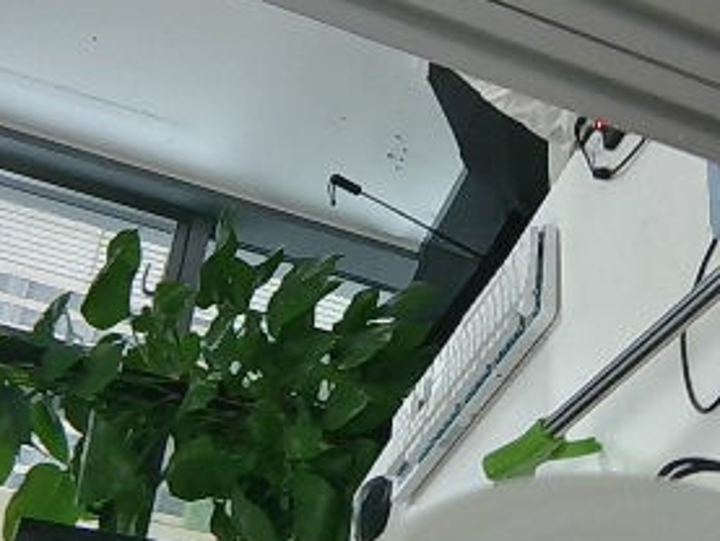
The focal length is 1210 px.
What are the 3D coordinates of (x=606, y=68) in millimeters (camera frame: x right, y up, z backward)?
(85, 69, -410)

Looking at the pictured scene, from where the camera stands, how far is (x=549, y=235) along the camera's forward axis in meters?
1.298

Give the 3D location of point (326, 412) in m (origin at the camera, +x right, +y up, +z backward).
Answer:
(-0.082, -0.353, -3.035)

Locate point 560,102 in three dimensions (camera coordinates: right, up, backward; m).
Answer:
(0.070, 0.059, -0.422)

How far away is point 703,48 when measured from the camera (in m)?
0.404

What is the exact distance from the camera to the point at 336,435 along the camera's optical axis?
3.009m

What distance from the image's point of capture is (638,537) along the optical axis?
0.128 metres

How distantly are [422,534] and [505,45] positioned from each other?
298 mm

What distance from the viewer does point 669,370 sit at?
3.173 ft

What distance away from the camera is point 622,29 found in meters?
0.400

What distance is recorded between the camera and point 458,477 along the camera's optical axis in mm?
1389

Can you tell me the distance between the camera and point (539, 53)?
40.9cm

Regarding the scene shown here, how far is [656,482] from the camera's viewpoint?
0.138 meters
